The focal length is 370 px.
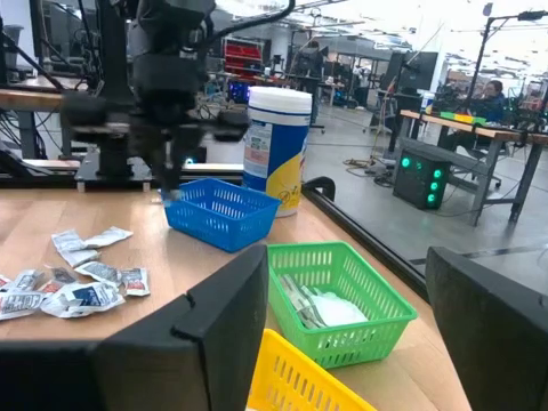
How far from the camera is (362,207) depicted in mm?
2901

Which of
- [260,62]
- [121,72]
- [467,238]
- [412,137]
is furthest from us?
[260,62]

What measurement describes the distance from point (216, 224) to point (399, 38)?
4393 mm

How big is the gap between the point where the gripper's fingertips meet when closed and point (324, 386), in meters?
0.17

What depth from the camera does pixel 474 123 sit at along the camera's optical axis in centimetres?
231.7

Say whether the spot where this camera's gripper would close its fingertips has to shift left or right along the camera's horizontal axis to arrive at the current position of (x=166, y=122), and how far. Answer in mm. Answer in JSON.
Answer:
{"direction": "left", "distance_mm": 124}

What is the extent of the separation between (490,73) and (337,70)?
168.4 centimetres

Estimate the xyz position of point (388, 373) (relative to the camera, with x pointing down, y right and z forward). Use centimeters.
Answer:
(16.3, 11.1, 34.8)

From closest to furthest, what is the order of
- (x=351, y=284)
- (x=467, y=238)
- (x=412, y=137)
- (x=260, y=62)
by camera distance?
(x=351, y=284) < (x=467, y=238) < (x=412, y=137) < (x=260, y=62)

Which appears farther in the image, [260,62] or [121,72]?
[260,62]

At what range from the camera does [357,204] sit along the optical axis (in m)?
2.94

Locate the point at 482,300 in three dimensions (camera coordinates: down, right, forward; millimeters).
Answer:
(19, 42, 71)

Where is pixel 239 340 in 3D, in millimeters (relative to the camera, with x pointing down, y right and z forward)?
(29, -7, 80)

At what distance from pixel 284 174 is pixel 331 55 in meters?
4.08

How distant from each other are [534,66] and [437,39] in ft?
3.56

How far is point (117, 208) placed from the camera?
0.64 metres

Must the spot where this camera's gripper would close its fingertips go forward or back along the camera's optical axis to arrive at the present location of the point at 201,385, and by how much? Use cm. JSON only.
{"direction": "back", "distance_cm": 4.6}

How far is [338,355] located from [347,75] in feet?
14.69

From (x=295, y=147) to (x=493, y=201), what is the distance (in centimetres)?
297.6

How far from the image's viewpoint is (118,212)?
0.62 meters

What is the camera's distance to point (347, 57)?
169.60 inches

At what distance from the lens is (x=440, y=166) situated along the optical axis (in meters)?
2.88

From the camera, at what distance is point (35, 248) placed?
19.64 inches

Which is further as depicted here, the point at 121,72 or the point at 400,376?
the point at 121,72

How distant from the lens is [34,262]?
468mm

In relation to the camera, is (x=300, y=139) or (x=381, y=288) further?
(x=300, y=139)

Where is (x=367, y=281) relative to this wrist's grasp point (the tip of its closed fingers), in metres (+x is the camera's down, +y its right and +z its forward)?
(0.065, 0.082, 0.295)
